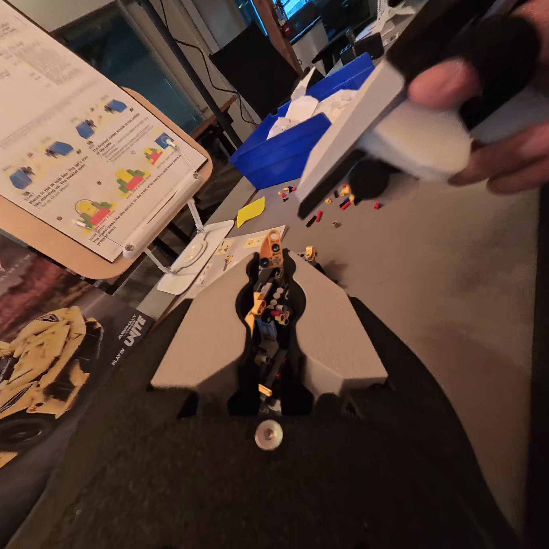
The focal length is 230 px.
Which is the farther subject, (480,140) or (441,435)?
(480,140)

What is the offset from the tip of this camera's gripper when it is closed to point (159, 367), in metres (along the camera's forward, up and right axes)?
(-0.085, -0.042, -0.034)

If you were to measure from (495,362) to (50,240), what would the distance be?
55.8cm

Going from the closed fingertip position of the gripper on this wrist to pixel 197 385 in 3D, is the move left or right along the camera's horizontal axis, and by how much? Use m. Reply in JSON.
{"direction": "left", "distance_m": 0.021}

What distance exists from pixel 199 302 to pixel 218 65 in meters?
1.463

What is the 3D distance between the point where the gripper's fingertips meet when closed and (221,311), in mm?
74

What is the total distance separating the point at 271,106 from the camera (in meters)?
1.232

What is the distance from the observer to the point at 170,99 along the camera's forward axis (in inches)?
148.13

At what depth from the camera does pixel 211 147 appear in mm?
3530

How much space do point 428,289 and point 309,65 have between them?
5375 mm

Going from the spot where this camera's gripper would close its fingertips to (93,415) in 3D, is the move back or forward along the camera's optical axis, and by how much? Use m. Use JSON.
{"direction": "back", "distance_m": 0.096}

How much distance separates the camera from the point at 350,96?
478mm

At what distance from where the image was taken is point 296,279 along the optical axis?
0.351 feet

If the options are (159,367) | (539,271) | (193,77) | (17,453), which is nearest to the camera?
(159,367)

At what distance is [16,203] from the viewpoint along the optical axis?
35.6cm

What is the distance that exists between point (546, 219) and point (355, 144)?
18.1cm

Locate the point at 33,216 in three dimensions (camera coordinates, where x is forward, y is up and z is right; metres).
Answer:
(0.363, 0.092, -0.379)

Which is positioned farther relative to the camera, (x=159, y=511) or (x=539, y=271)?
(x=539, y=271)

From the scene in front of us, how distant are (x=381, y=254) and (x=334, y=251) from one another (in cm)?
6.1

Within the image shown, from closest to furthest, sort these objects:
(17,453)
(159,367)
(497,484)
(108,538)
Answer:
(108,538), (159,367), (497,484), (17,453)

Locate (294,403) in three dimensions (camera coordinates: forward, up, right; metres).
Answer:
(0.194, -0.109, 0.017)

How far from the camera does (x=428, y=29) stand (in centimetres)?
9.1

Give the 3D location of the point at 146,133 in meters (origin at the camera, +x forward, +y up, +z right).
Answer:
(0.452, 0.277, -0.251)

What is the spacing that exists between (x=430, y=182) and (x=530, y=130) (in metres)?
0.191

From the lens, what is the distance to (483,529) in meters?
0.039

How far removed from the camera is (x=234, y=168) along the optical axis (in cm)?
385.5

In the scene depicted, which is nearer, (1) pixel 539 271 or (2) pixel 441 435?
(2) pixel 441 435
